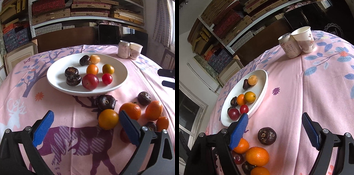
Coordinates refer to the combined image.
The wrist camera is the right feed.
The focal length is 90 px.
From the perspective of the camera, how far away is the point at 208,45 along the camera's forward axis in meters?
1.22

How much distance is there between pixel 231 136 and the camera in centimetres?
6.9

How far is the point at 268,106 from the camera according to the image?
0.23 meters

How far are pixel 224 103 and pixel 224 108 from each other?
0.108 ft

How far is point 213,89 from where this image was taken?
1.39 metres

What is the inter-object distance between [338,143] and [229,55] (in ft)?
5.08

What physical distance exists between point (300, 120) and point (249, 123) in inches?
5.76

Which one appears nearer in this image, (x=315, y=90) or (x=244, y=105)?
(x=315, y=90)

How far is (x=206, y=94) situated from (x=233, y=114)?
1.38 m

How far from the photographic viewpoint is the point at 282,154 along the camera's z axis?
120 mm

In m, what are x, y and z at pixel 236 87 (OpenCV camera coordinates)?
(-0.148, -0.001, 0.410)

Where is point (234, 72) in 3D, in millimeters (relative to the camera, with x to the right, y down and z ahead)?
(-517, -239, 1320)

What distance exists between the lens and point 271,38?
974 mm

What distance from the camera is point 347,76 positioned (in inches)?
4.55

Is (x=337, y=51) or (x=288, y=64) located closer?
(x=337, y=51)

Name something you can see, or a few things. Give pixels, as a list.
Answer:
- water chestnut (267, 136)

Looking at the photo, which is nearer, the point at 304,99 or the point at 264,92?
the point at 304,99

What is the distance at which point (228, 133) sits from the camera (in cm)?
7.1
